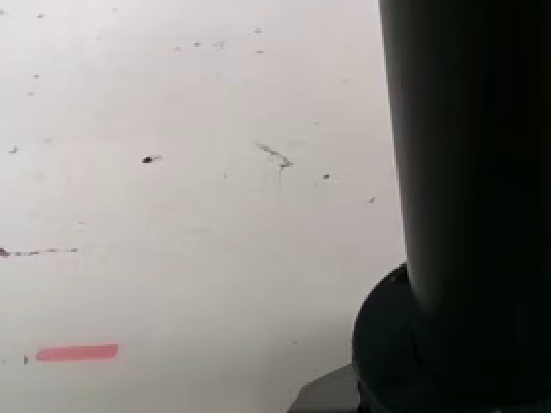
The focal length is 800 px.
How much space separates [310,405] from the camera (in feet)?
0.247

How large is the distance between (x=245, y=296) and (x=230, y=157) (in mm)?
33

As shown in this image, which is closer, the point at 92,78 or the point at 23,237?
the point at 23,237

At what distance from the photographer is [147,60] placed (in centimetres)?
17.1

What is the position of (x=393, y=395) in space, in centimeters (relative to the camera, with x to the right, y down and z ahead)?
(1.0, 1.7, 7.0)

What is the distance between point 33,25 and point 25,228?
0.066 metres

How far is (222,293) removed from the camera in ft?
0.394

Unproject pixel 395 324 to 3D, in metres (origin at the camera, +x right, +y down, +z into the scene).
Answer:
(0.012, 0.012, 0.077)

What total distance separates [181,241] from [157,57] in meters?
0.055

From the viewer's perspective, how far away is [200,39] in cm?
17.5

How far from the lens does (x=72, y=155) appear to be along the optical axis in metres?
0.150

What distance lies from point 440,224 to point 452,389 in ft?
0.053

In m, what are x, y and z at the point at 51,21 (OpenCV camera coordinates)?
(-0.047, -0.039, 0.186)

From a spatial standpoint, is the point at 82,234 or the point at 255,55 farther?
the point at 255,55

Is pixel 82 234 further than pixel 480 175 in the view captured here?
Yes

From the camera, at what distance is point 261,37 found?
0.174m

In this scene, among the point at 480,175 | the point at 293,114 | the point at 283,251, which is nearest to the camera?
the point at 480,175

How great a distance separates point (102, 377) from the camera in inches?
4.34

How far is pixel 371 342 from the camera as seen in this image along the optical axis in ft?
0.247

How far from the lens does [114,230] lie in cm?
13.3

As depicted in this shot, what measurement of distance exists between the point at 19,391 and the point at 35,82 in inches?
3.02

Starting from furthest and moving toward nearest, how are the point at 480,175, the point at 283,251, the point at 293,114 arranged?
the point at 293,114 → the point at 283,251 → the point at 480,175
